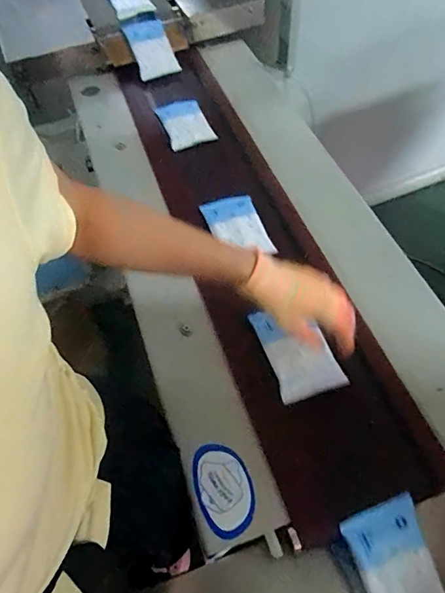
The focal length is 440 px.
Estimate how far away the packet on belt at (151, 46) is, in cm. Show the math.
Edges: (137, 21), (160, 77)
True size ≈ 13.2 cm
Size in pixels = √((160 − 137)² + (77 − 21)²) = 61 px
Depth = focal length × true size ÷ size in pixels = 440 × 13.2 ÷ 61 = 95.2 cm
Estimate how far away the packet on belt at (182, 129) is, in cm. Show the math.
Edges: (175, 102), (196, 146)
True size ≈ 9.6 cm
Size in pixels = √((196 − 175)² + (146 − 102)²) = 49 px
Depth = focal length × true size ÷ size in pixels = 440 × 9.6 ÷ 49 = 86.2 cm
